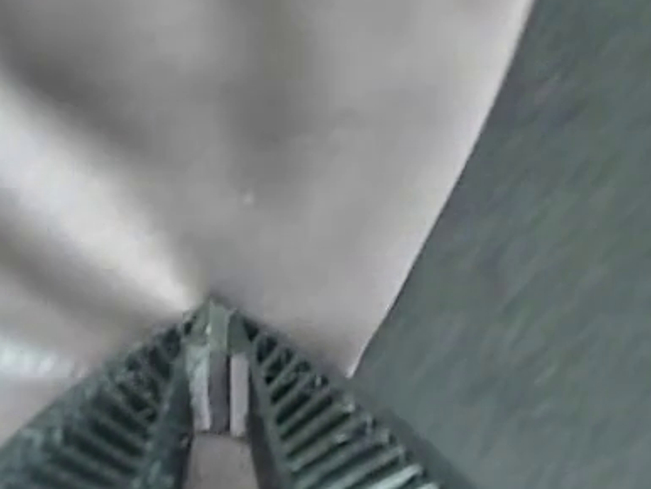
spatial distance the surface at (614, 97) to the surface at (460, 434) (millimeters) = 60
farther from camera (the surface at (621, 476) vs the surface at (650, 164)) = surface at (621, 476)
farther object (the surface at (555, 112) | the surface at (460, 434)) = surface at (460, 434)
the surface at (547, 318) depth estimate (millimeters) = 128
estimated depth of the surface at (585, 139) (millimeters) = 117
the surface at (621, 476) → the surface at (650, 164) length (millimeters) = 58
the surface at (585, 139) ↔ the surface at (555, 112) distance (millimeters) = 7
